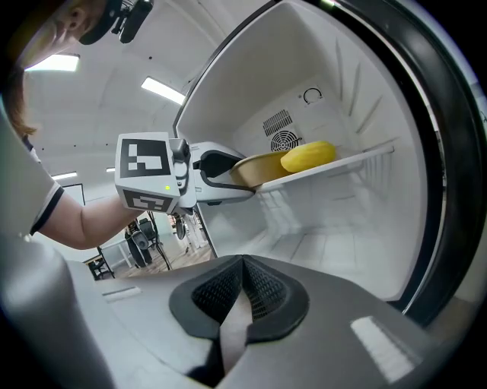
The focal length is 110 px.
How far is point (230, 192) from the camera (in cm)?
17.4
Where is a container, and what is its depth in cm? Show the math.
Location: (259, 169)
Endpoints: (257, 155), (266, 183)
Span in the image = √((266 − 257)² + (183 − 155)²) = 29 px
Physical span ≈ 4.8 cm
Distance from the camera = focal length × physical span / span in the image = 110 × 4.8 / 29 = 18.2 cm
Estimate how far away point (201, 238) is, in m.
3.019
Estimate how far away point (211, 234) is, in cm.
30.5
